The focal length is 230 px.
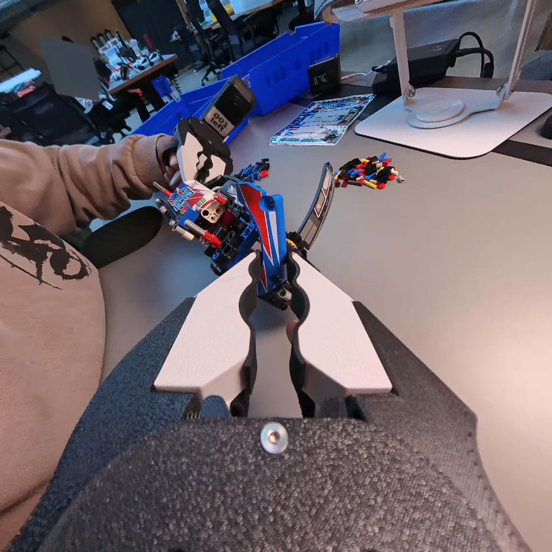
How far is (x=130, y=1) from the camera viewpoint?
4.779m

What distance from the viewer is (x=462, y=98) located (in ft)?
1.225

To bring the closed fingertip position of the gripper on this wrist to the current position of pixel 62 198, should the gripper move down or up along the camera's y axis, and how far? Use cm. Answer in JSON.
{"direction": "up", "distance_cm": 11.9}

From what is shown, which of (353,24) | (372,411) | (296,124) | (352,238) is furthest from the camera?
(353,24)

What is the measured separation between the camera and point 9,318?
23.7 centimetres

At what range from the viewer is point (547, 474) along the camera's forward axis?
132 millimetres

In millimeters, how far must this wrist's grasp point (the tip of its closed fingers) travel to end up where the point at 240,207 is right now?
56

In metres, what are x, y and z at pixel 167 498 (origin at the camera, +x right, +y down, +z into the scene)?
(-0.019, 0.040, 0.041)

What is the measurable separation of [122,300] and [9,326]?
0.130 meters

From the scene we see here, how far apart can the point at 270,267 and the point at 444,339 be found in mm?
158

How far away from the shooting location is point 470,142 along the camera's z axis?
30.8 centimetres

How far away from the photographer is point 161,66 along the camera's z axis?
7.312 ft

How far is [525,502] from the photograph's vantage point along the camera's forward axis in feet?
0.423

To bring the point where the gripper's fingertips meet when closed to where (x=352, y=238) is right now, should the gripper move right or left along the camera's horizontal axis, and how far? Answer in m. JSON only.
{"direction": "right", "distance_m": 0.093}

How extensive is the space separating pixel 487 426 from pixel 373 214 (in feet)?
0.747

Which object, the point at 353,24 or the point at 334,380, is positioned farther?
the point at 353,24

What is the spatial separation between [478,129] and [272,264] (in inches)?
15.11

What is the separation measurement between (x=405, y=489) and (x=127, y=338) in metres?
0.345

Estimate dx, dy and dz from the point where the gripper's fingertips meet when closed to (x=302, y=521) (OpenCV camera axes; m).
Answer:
(0.004, 0.056, -0.114)

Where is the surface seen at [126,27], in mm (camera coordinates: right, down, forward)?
(-3213, -5326, 4963)

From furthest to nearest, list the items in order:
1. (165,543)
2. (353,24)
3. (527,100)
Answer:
(353,24), (527,100), (165,543)

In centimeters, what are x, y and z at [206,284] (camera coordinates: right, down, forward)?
(-9.5, 1.2, 31.8)

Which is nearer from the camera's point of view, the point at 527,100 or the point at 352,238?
the point at 352,238

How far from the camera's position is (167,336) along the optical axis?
0.256 ft

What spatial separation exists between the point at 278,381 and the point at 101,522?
7.22 inches

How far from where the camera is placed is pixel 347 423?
0.170 feet

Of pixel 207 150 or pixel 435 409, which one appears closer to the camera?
pixel 435 409
